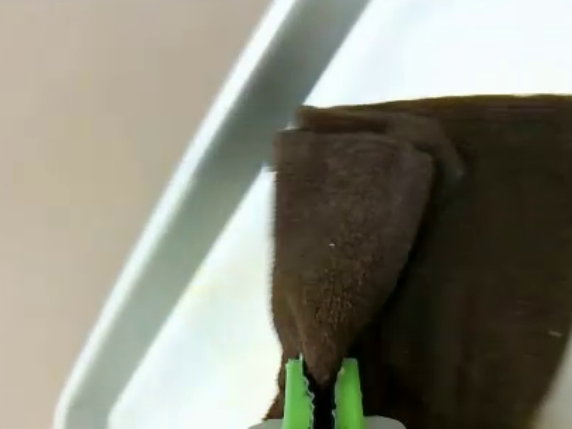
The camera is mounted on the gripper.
The point at (223, 28) is it farther from camera than the point at (559, 268)? (yes/no)
yes

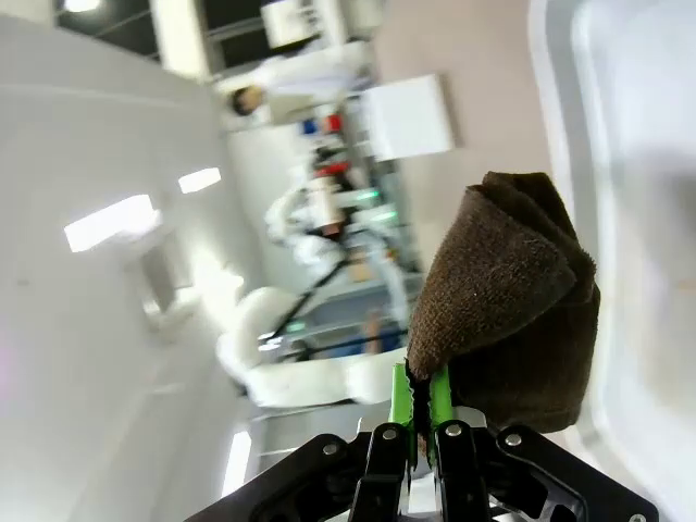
The point at (680, 203) is it farther from camera than the point at (179, 306)? (yes/no)
no

